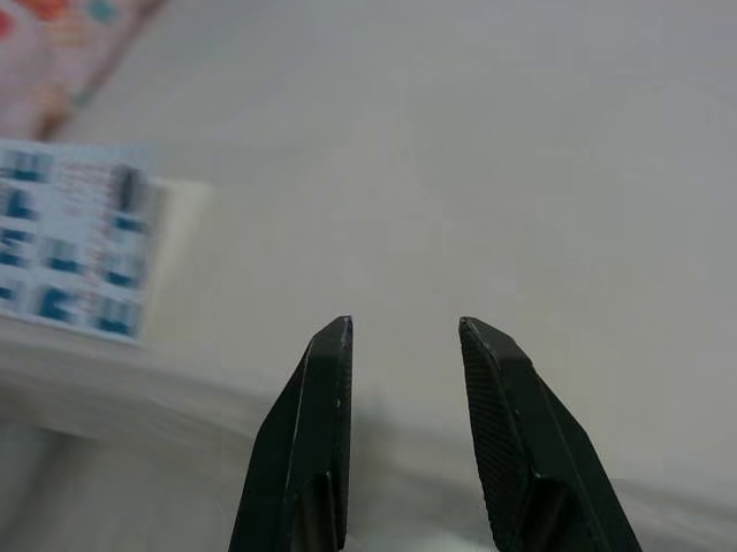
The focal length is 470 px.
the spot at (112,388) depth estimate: 31.0 cm
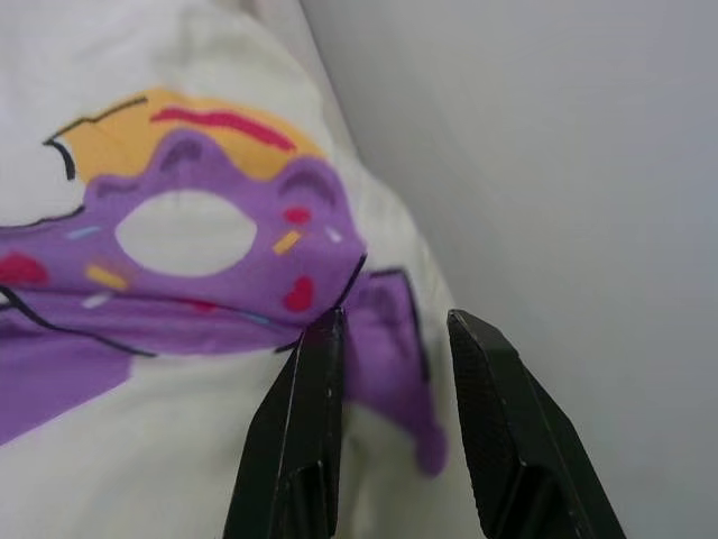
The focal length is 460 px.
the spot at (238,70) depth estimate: 16.5 cm
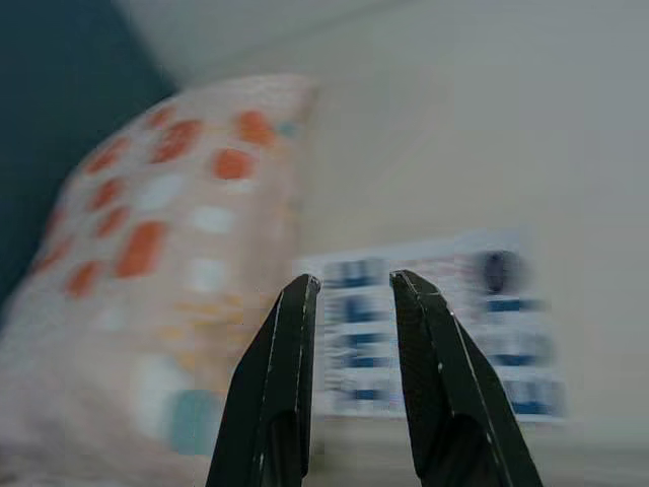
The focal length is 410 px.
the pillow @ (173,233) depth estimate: 41.2 cm
